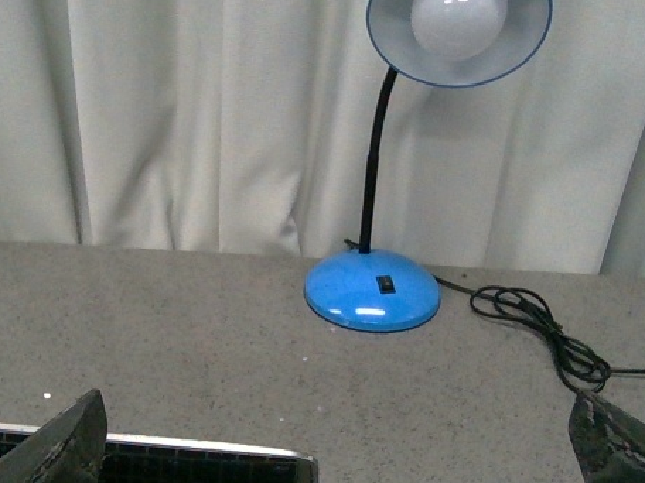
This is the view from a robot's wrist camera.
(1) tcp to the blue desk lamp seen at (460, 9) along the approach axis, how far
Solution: about 32.3 cm
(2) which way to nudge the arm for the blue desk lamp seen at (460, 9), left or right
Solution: right
